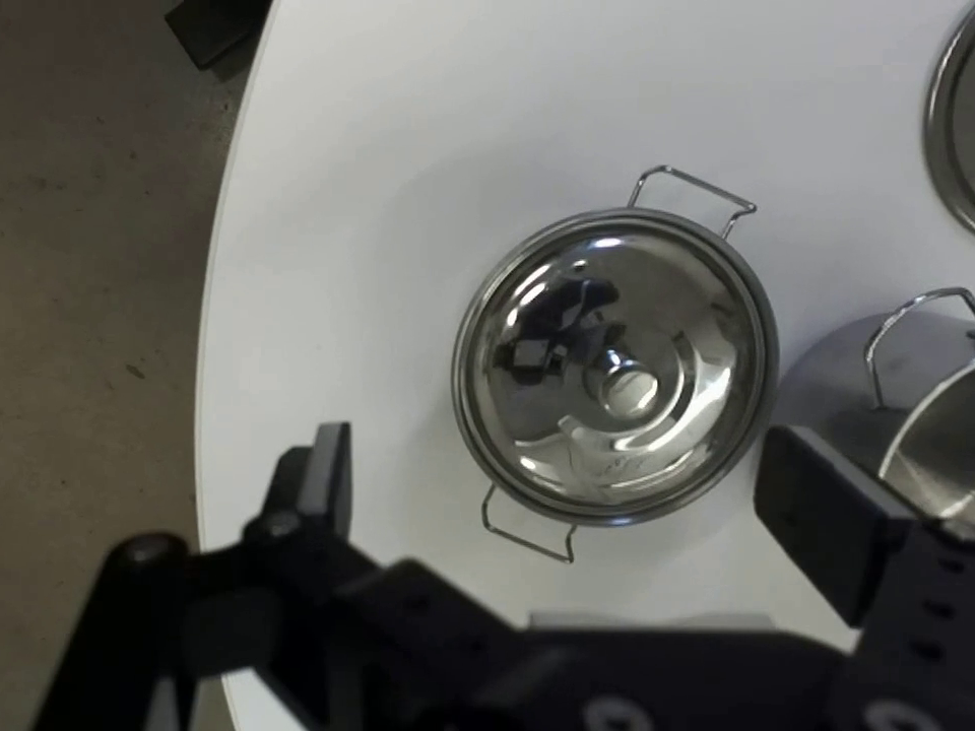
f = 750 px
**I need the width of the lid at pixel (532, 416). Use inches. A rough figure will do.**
4

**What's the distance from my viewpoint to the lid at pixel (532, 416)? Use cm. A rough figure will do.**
23

